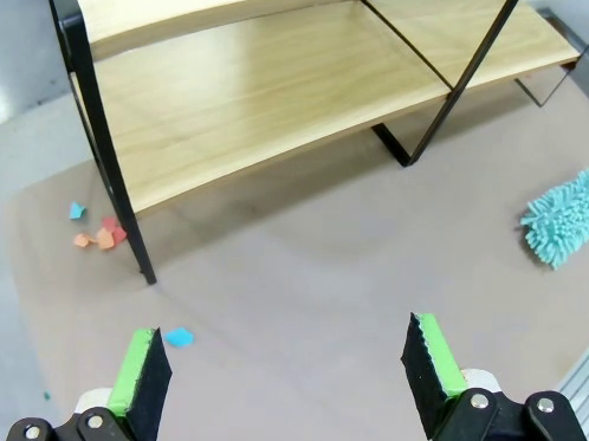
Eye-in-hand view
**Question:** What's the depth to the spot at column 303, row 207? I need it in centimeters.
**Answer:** Approximately 56.9 cm.

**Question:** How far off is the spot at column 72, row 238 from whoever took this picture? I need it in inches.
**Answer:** Approximately 19.5 in.

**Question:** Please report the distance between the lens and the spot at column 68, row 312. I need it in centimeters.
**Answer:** Approximately 44.9 cm.

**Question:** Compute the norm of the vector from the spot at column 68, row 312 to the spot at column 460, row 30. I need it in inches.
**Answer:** Approximately 26.1 in.

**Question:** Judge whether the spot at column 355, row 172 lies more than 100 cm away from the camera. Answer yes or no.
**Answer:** No.

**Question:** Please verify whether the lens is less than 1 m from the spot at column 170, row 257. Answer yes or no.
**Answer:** Yes.

